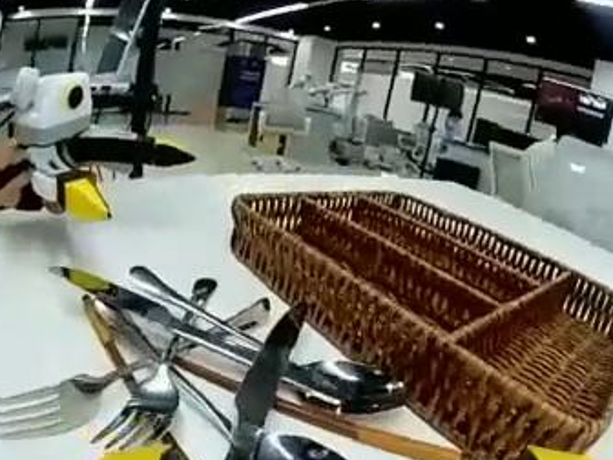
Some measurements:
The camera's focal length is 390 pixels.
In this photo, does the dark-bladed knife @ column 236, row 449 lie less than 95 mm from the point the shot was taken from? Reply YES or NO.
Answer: NO.
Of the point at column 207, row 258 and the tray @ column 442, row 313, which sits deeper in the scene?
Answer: The point at column 207, row 258.
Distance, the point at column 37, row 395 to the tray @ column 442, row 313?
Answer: About 277 mm.
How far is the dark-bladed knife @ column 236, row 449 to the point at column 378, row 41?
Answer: Looks like 6058 mm.
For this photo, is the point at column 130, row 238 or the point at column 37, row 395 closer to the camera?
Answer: Going with the point at column 37, row 395.
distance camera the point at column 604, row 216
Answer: It's 773 mm away.
